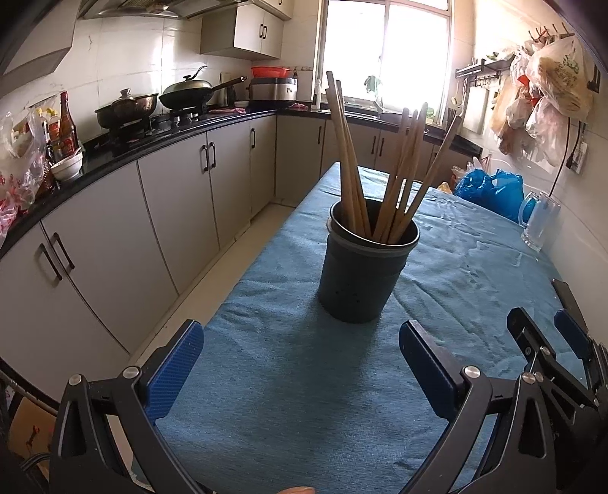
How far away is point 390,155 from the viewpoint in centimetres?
135.8

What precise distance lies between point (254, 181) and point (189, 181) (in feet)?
2.023

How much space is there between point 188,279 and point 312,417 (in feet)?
3.553

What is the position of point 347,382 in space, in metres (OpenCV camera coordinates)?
(0.038, 0.108, 0.173)

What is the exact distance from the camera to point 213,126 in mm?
896

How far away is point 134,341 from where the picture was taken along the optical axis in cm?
75.0

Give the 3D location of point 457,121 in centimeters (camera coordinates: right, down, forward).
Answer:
(15.3, -13.2, 16.5)

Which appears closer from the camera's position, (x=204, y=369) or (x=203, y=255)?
(x=204, y=369)

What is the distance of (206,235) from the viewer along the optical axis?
3.697ft

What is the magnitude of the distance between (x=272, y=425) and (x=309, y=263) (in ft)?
0.620

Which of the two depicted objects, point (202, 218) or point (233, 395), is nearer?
point (233, 395)

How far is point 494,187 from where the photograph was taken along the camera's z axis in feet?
2.103

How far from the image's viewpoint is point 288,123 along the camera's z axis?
144.3cm

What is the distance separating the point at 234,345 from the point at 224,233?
46.63 inches

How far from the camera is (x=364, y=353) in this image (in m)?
0.197

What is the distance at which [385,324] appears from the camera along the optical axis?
224 millimetres

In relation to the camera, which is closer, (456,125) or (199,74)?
(456,125)

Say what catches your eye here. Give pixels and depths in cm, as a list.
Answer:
- blue tablecloth [288, 380]: 17.2 cm
- dark round utensil holder [362, 279]: 18.7 cm
